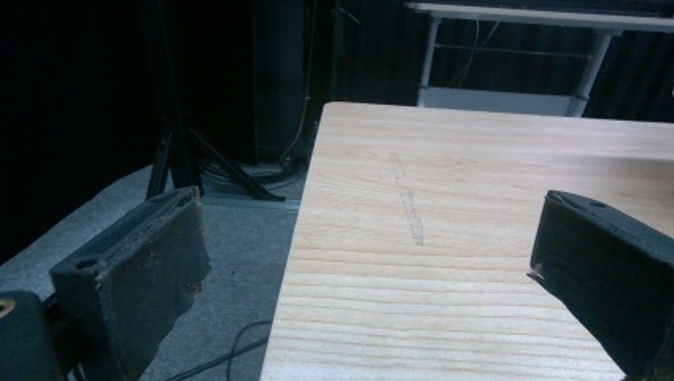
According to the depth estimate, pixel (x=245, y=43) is 125.6 cm from the camera.
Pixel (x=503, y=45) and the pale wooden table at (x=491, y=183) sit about 125.3 cm from each other.
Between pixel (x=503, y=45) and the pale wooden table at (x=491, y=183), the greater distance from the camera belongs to pixel (x=503, y=45).
